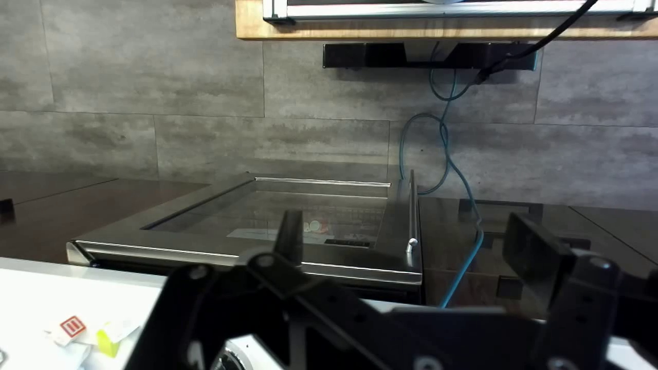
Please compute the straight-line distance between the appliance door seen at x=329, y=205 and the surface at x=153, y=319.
About 996 mm.

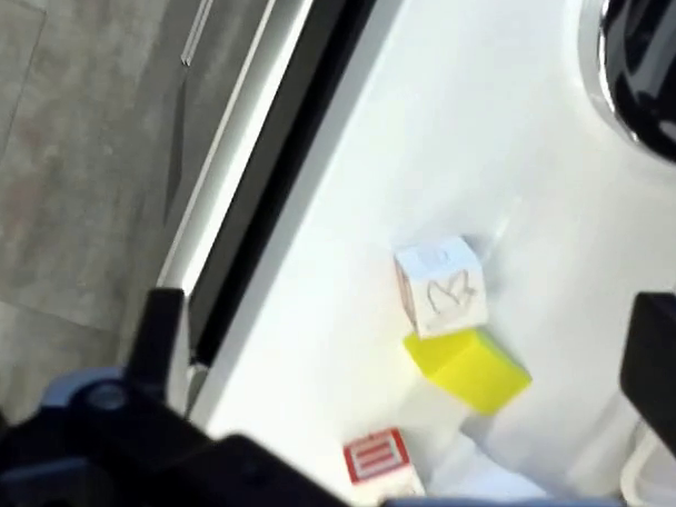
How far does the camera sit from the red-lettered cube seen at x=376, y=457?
About 386 mm.

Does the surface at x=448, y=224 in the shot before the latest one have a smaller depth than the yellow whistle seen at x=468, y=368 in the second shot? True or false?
False.

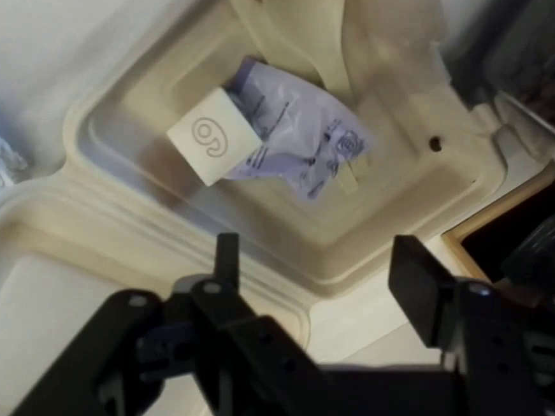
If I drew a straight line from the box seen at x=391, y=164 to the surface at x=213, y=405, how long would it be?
About 220 mm.

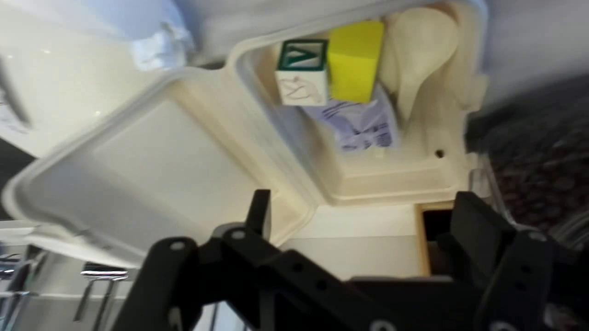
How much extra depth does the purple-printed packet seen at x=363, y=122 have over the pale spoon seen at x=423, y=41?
About 74 mm.

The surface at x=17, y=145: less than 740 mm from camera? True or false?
True.

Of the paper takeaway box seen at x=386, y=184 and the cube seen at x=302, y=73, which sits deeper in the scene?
The paper takeaway box.

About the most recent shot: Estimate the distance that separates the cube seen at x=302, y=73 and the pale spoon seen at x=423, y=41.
About 72 mm.

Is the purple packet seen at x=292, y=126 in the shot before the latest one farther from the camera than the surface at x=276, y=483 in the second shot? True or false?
True.

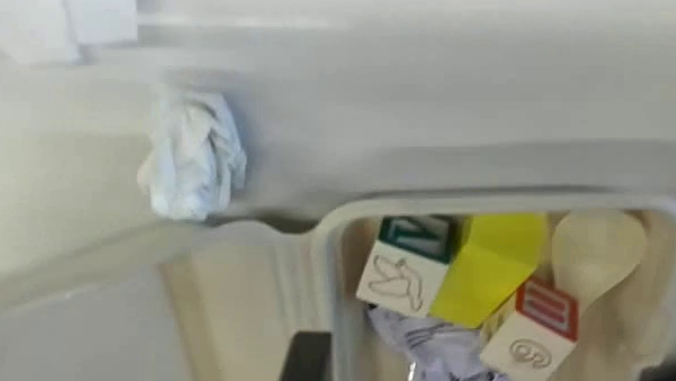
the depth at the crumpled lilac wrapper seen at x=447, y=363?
About 374 mm.

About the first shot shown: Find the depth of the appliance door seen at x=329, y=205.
About 1085 mm.

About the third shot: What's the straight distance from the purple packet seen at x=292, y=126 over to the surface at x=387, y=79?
About 56 mm.

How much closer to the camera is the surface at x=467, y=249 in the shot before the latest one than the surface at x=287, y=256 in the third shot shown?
155 mm.

